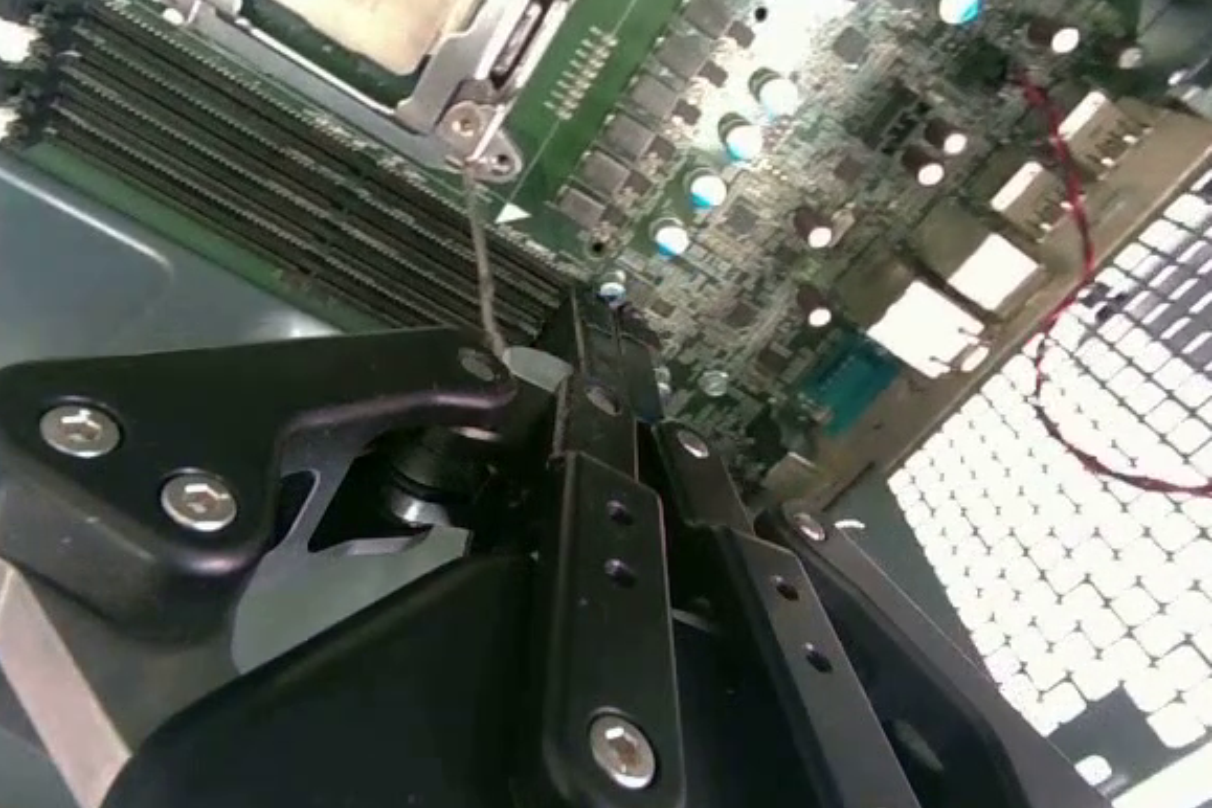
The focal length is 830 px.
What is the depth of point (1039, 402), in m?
0.173
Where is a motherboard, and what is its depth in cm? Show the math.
Pixel: (739, 107)
Opposite edges: (80, 190), (1177, 190)
Apparent size = 1177 − 80 = 1097 px
Real size ≈ 24.9 cm
Distance from the camera = focal length × real size / apparent size = 830 × 24.9 / 1097 = 18.8 cm
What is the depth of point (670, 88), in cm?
18.7
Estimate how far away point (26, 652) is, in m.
0.068
